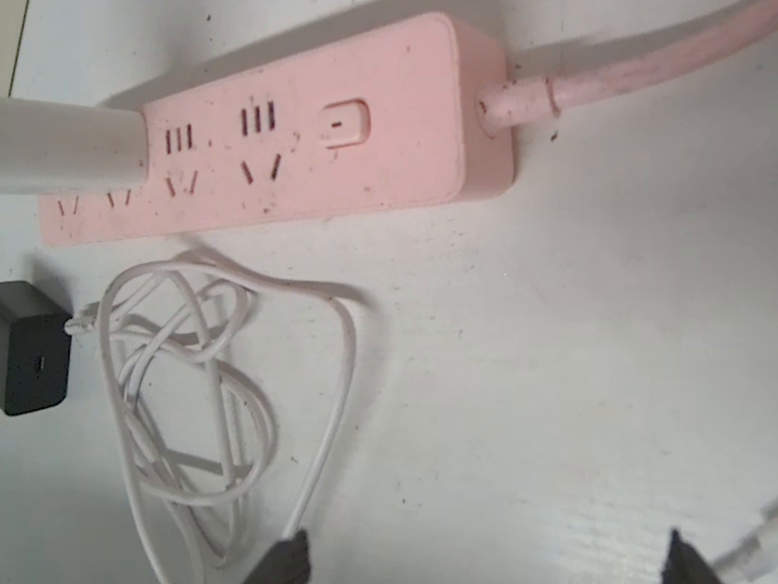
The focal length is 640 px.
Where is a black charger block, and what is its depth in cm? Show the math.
Position in the image: (18, 344)
Opposite edges: (17, 281), (17, 414)
Apparent span = 414 − 281 = 133 px
Physical span ≈ 6.3 cm
Depth = focal length × physical span ÷ apparent span = 640 × 6.3 ÷ 133 = 30.3 cm
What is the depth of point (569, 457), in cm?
16.7
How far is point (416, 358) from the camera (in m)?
0.196
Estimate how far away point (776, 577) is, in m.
0.140
